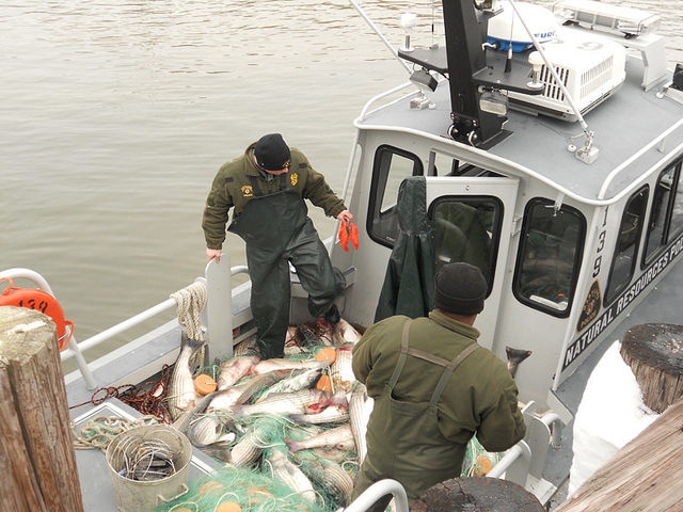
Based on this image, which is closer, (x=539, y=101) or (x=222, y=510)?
(x=222, y=510)

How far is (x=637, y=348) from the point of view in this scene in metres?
2.40

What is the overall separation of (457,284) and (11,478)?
2.00 meters

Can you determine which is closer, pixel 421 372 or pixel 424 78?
pixel 421 372

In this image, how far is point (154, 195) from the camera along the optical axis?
11367 mm

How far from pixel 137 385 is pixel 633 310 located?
4.05 metres

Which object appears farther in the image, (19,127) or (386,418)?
(19,127)

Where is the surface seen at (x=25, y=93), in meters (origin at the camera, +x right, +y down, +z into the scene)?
(-6.16, -3.17, 14.31)

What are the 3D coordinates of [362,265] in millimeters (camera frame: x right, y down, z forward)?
(181, 79, 6395)

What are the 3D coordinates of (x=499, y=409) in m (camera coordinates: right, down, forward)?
(0.71, 0.68, 3.28)

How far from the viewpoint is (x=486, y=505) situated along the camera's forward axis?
7.50ft

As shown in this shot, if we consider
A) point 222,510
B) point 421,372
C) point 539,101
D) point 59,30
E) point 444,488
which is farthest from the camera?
point 59,30

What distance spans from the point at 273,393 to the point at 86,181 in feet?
24.5

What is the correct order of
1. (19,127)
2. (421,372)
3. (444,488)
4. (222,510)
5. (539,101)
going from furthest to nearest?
(19,127) > (539,101) > (222,510) > (421,372) > (444,488)

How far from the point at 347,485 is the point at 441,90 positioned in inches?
136

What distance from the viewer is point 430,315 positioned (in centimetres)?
340

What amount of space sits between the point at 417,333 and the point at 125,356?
2967 millimetres

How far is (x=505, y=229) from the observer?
17.6 feet

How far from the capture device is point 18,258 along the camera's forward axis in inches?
391

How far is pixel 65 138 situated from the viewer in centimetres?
1286

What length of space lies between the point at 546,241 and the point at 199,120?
31.5ft

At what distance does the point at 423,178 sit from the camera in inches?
205

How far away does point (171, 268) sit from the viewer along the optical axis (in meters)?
9.87
